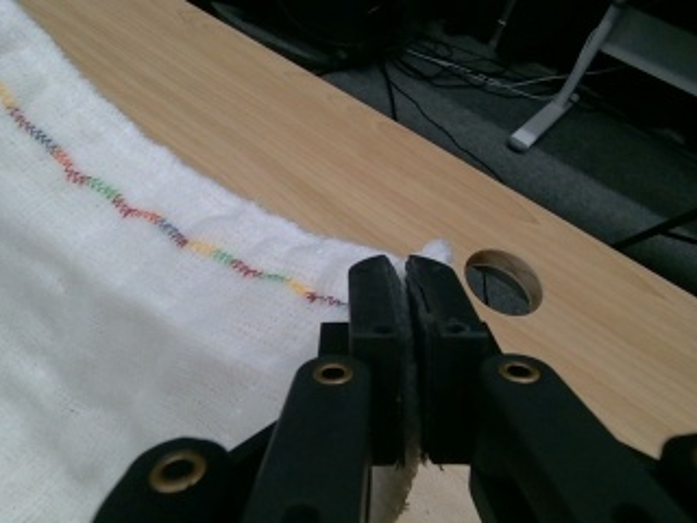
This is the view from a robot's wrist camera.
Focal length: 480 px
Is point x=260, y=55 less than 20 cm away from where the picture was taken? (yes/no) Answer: No.
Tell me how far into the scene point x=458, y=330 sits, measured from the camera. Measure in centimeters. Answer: It's roughly 7.6 cm from the lens.
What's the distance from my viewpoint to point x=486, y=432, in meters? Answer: Somewhere near 0.066 m.
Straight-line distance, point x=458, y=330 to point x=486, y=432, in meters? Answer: Best guess: 0.016 m.
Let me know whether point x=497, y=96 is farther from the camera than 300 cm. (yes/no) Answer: No.
